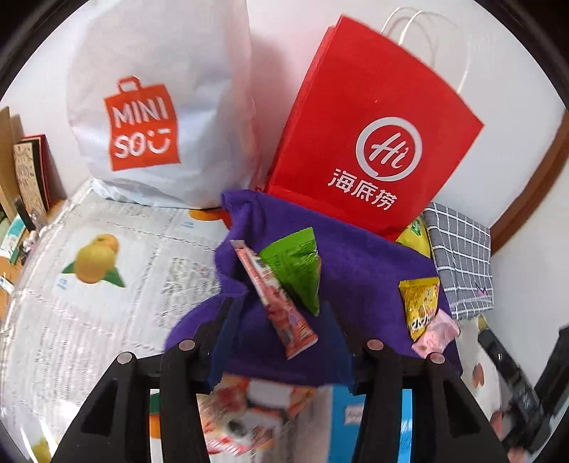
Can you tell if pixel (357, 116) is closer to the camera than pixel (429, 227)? Yes.
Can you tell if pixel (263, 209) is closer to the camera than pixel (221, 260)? No.
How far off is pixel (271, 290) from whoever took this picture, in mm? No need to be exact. 194
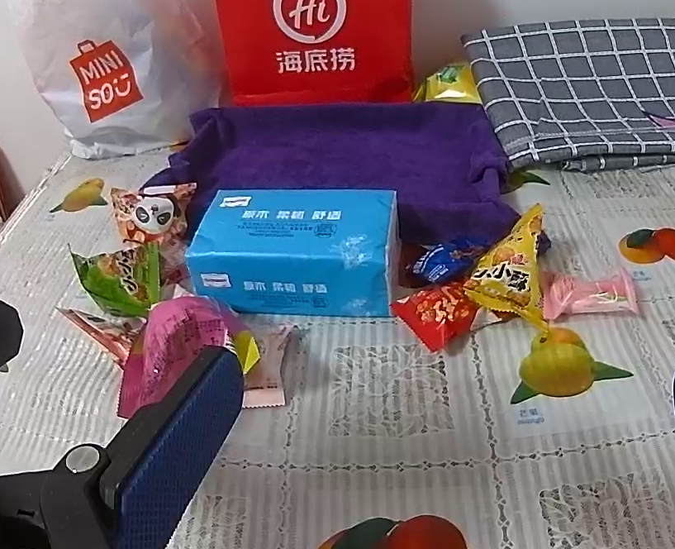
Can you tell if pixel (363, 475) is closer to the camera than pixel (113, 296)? Yes.
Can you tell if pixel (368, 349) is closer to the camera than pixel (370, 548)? No.
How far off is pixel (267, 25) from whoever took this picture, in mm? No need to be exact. 534
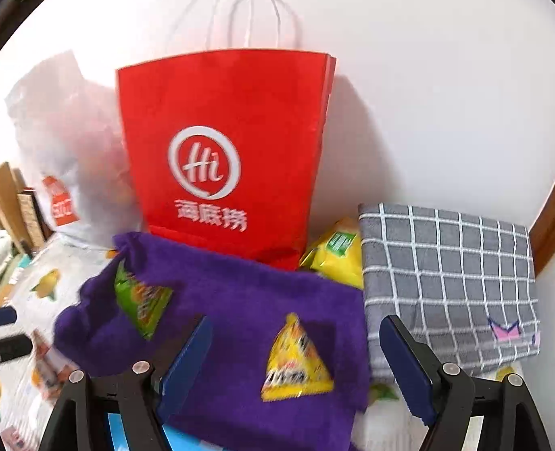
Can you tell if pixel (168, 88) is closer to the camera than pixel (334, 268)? Yes.
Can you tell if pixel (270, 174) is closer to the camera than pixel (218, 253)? Yes.
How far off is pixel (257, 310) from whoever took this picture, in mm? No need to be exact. 283
